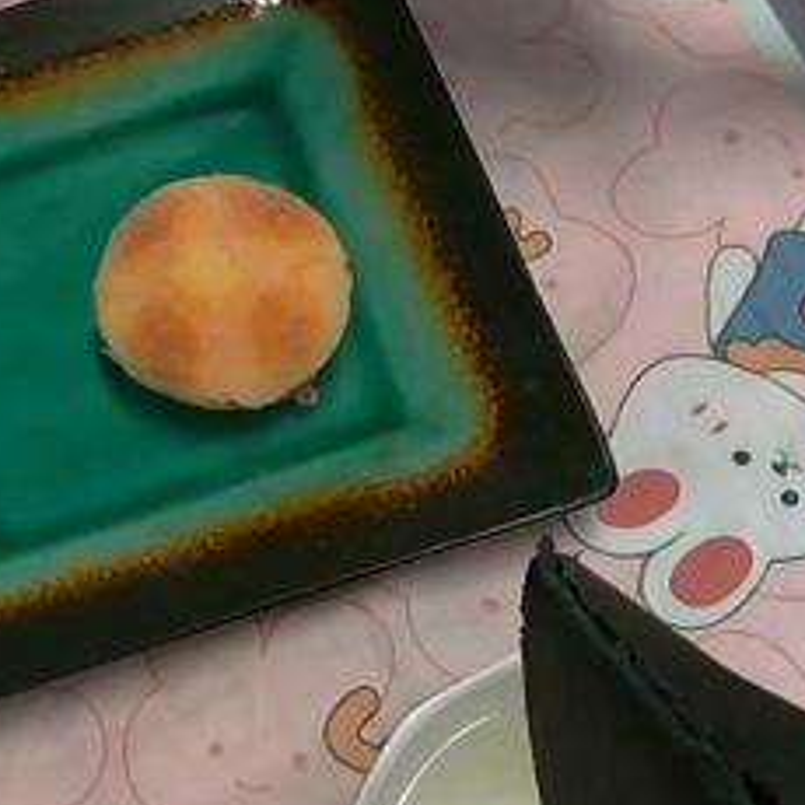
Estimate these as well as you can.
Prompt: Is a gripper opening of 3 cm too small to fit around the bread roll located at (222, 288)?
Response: Yep.

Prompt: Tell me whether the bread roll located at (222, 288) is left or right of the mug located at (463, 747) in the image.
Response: Left.

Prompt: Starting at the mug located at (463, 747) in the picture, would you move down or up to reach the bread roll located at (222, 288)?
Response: Up.

